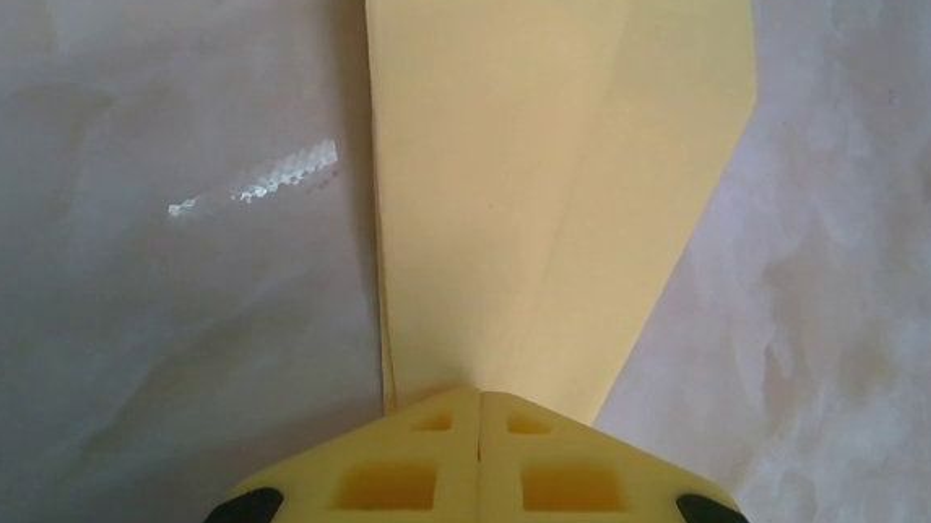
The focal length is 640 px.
(1) please estimate depth for the yellow paper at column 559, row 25
Use centimeters. Return JSON.
Solution: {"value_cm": 11}
(2) How much should the hand move up or down, in its own frame, to line up with the yellow paper? Use centimeters. Return JSON. Use signs: + is up.
Solution: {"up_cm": 5}
(3) The yellow paper sits on which side of the fingers, left or right? Return JSON.
Solution: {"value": "right"}
